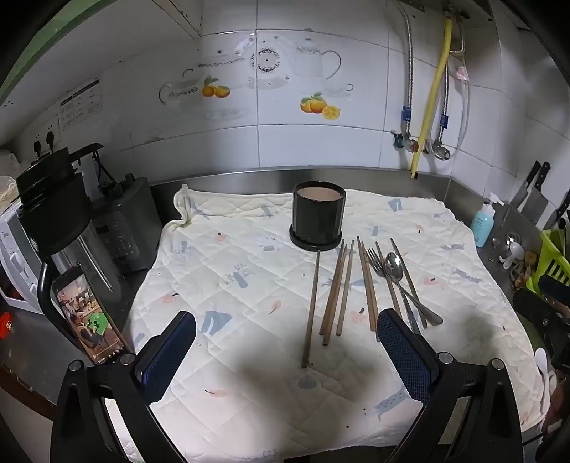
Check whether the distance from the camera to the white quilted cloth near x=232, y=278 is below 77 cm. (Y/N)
Y.
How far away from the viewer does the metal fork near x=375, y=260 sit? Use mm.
411 mm.
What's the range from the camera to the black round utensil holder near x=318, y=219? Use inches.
15.6 in.
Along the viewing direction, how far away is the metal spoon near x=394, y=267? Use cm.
35.8 cm.
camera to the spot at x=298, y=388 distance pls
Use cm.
22.8 cm.
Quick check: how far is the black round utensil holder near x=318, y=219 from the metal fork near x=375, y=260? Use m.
0.142 m.
